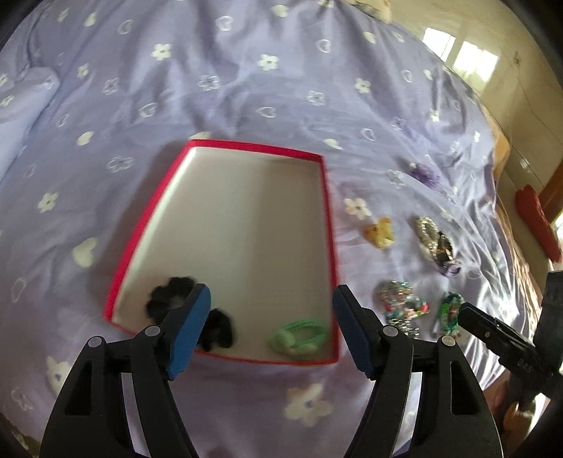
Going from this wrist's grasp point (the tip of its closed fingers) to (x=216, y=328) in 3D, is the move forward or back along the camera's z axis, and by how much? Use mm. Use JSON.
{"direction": "forward", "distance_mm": 31}

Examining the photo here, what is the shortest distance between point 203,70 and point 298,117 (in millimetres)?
233

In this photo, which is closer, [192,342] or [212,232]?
[192,342]

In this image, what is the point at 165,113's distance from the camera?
0.339 metres

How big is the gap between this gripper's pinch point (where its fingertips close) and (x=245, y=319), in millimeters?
81

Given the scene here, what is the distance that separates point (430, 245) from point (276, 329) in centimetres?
29.3

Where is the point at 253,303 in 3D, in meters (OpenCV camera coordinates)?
(-0.018, 0.069, 0.203)

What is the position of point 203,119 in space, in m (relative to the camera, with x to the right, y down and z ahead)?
(-0.128, -0.210, 0.356)

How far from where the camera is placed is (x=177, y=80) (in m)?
0.341

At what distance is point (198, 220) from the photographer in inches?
9.92

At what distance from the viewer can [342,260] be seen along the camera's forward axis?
24.8 cm

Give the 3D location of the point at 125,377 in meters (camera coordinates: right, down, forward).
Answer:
(-0.132, 0.131, 0.129)

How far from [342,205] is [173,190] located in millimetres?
242

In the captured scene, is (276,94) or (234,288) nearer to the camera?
(234,288)

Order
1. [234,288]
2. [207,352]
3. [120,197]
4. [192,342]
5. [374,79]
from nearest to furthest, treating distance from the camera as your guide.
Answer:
[192,342] → [207,352] → [234,288] → [120,197] → [374,79]

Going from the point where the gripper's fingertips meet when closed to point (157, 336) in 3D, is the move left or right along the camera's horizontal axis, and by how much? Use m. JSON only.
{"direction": "left", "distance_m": 0.043}

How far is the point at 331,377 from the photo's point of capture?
163 mm

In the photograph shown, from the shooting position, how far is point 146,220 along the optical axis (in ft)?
0.718

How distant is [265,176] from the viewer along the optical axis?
310 millimetres

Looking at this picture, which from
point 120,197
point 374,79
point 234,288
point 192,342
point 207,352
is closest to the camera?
point 192,342

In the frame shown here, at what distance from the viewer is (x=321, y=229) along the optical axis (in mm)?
261

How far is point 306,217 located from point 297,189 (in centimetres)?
5.0

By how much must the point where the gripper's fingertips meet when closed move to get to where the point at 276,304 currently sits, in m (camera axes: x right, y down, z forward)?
(0.005, 0.036, 0.074)

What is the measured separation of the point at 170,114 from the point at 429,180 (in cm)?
56.4

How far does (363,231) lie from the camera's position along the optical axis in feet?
0.931

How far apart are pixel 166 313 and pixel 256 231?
0.136 meters

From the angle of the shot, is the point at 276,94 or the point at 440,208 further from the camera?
the point at 276,94
